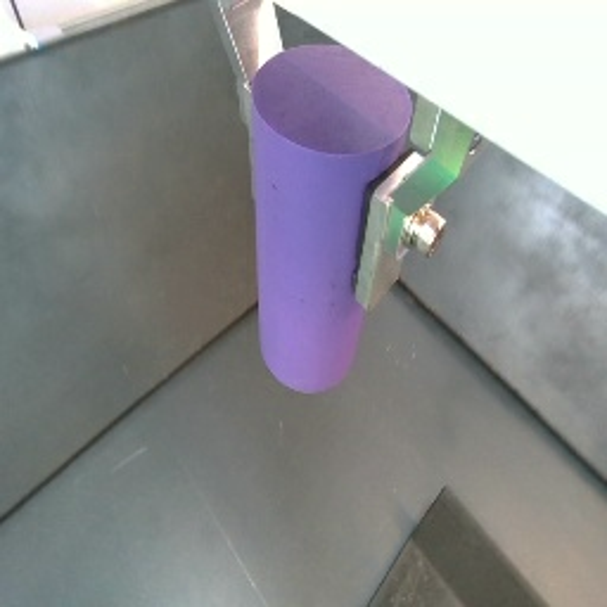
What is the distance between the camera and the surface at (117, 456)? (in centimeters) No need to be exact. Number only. 30
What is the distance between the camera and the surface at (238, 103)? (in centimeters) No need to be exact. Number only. 35
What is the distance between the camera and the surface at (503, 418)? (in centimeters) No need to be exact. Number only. 33
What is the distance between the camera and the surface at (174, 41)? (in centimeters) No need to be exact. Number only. 31
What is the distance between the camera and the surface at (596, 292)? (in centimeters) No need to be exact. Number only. 31
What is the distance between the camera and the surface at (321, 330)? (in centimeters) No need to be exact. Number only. 16
